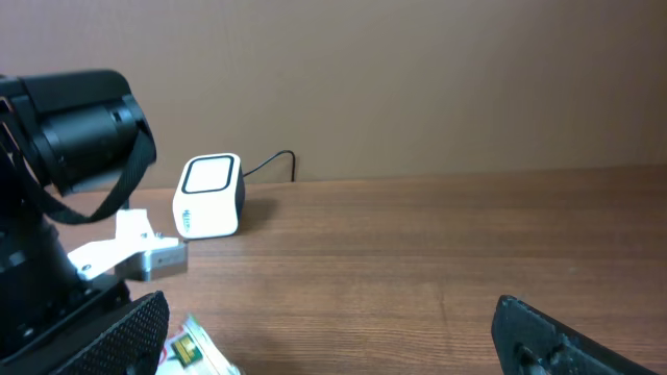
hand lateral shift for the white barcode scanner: 17.1cm to the left
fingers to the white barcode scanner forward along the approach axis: 35.1cm
